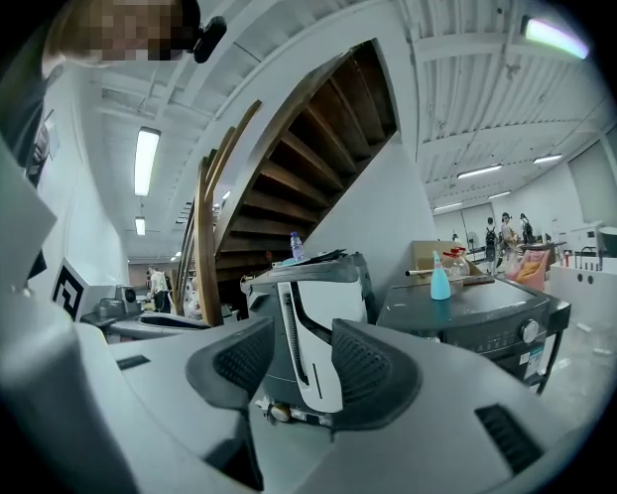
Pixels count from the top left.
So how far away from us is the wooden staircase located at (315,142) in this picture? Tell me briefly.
In camera coordinates, the wooden staircase located at (315,142) has a depth of 118.9 cm.

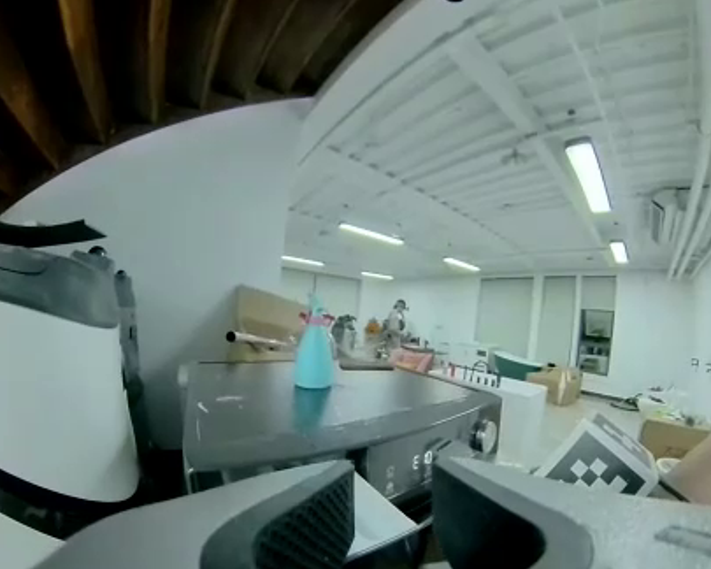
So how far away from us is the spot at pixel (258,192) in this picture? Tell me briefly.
In camera coordinates, the spot at pixel (258,192) has a depth of 177.8 cm.

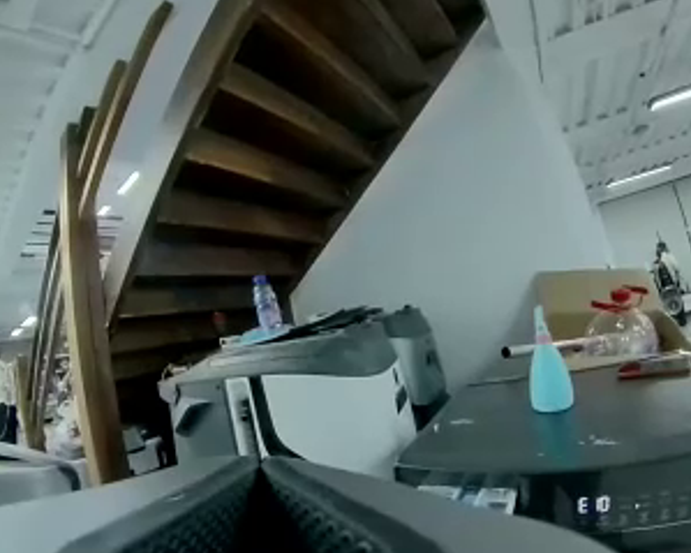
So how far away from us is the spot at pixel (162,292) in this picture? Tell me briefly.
In camera coordinates, the spot at pixel (162,292) has a depth of 165.8 cm.

